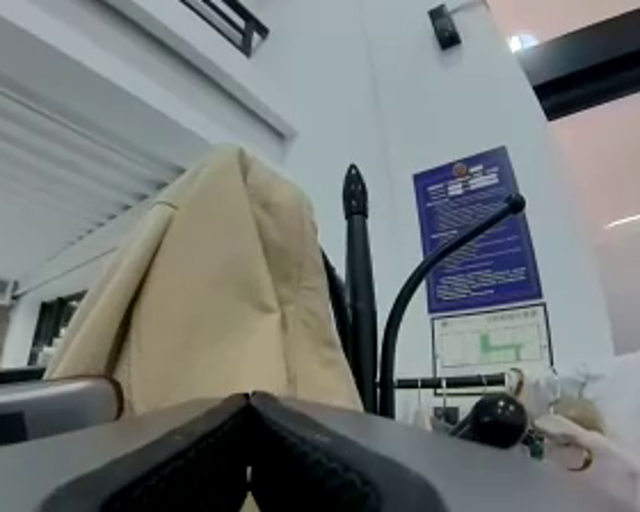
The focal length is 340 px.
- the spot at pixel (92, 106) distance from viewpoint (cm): 98.9
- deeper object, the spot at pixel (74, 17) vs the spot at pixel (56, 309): spot at pixel (56, 309)
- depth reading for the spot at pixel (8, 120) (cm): 123.8
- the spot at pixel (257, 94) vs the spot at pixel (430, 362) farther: spot at pixel (257, 94)
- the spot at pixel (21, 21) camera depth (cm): 62.1
